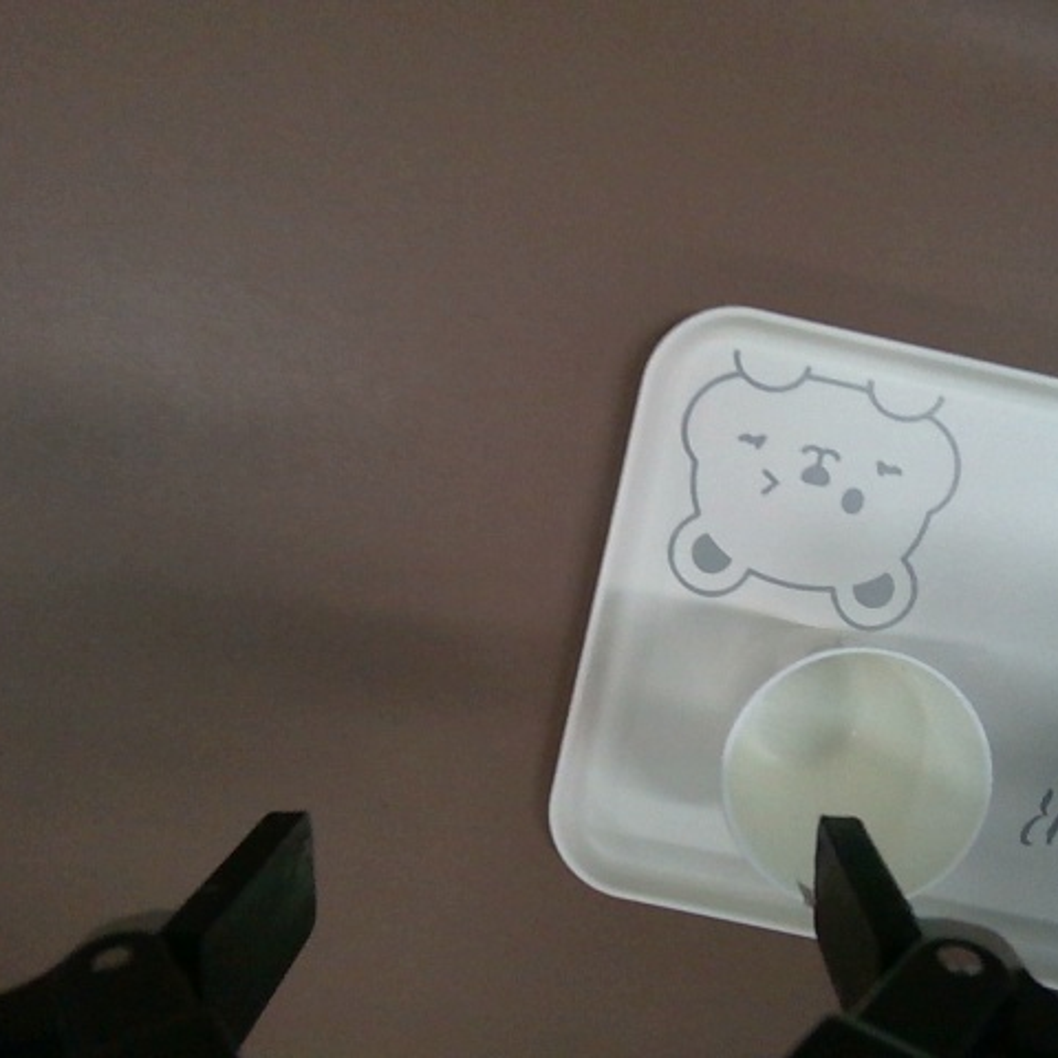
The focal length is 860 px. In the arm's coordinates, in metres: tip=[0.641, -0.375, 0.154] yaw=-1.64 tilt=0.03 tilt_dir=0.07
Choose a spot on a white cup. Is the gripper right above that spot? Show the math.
White cup: at (858, 732)
Where the gripper would land: (592, 683)
Gap right in the image ≈ 0.101 m
Gap up in the image ≈ -0.021 m
Image right, in the arm's axes = (cos(yaw), sin(yaw)) = (cos(-1.64), sin(-1.64)) = (-0.069, -0.998)
Image up, in the arm's axes = (-sin(yaw), cos(yaw)) = (0.998, -0.069)
Move = gap right × image right + gap up × image up = 0.101 × (-0.069, -0.998) + (-0.021) × (0.998, -0.069) = (-0.028, -0.099) m
Target = tip + move = (0.641, -0.375) + (-0.028, -0.099) = (0.613, -0.474) m
Distance to move = √((-0.028)² + (-0.099)²) = 0.103 m
Lined up (within 0.02 m)? 0.103 ≥ 0.02, so no
